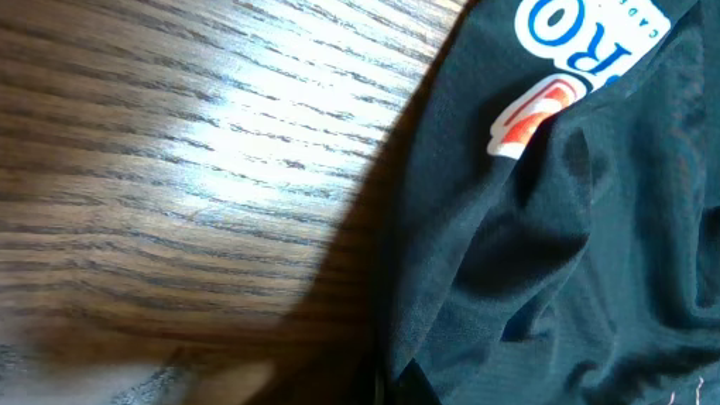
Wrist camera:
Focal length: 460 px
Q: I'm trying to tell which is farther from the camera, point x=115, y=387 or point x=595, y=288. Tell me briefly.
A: My answer is point x=595, y=288.
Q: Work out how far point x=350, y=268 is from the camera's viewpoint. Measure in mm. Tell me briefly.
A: Depth: 104 mm.
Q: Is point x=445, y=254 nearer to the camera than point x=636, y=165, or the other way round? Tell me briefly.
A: Point x=445, y=254 is in front.
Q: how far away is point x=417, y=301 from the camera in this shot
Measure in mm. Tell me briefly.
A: 99 mm or so.
